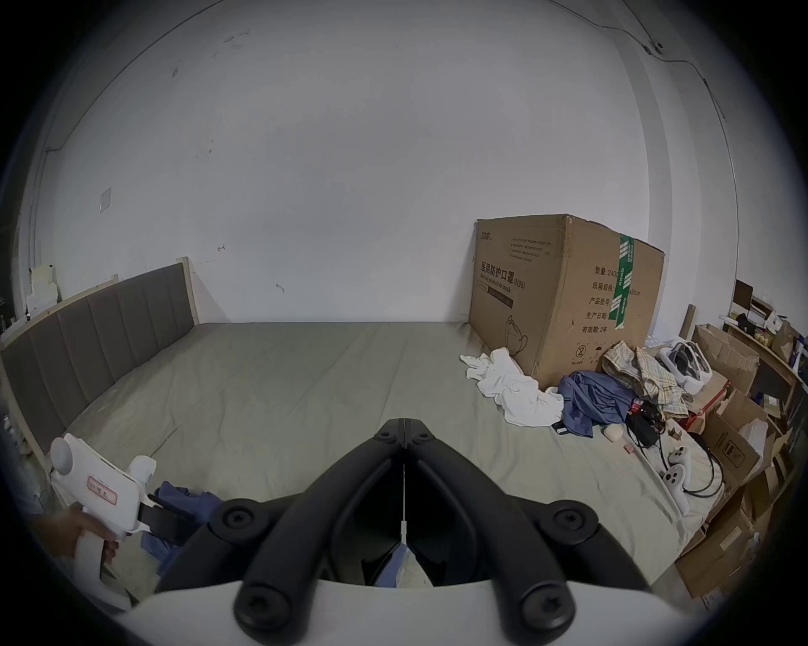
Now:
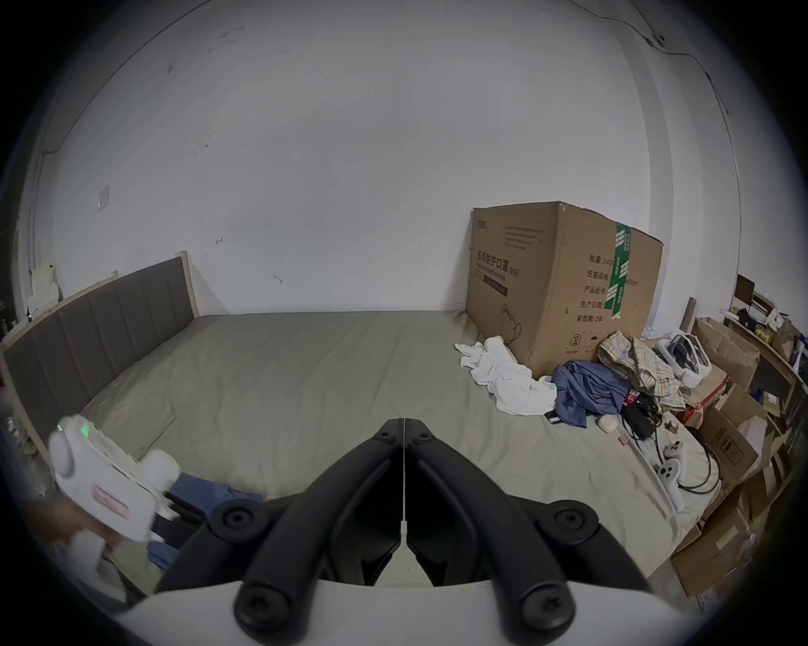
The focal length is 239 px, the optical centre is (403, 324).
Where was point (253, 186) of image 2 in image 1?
[257, 193]
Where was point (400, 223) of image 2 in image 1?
[405, 234]
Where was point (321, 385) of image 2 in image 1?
[327, 397]
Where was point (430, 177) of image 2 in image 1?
[435, 188]
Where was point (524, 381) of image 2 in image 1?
[531, 392]
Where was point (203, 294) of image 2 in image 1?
[203, 301]
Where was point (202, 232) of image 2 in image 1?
[205, 238]
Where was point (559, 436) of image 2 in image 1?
[566, 447]
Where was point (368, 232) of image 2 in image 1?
[373, 242]
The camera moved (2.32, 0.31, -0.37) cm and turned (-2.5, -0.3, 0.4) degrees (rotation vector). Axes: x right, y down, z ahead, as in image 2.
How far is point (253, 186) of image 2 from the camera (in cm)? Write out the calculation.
Match in image 1: (257, 193)
Lens distortion: too large to triangulate
Depth by eye ~ 86.6 cm
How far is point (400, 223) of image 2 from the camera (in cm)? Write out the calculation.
Match in image 1: (405, 234)
Lens distortion: small
With the camera's turn undone = (405, 234) rotated by (2.5, 0.3, -0.4) degrees = (406, 222)
Shift in x = 406 - 400 = 6 px, too small to triangulate
Depth by eye ~ 100.6 cm
